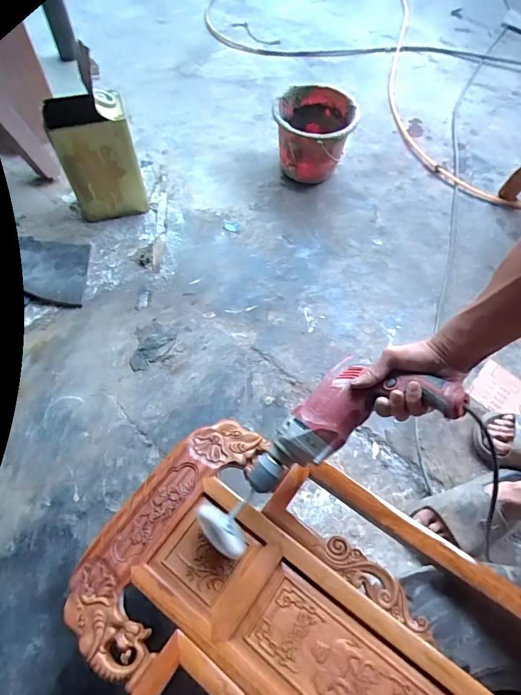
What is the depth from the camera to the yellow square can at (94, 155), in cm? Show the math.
Edge pixels: (77, 95), (111, 219)
Real size parallel to the image plane ≈ 30.8 cm
Size in the image = √((111 − 77)² + (219 − 95)²) = 129 px
Focal length ≈ 400 px
Distance from the camera = focal length × real size ÷ size in the image = 400 × 30.8 ÷ 129 = 95.5 cm
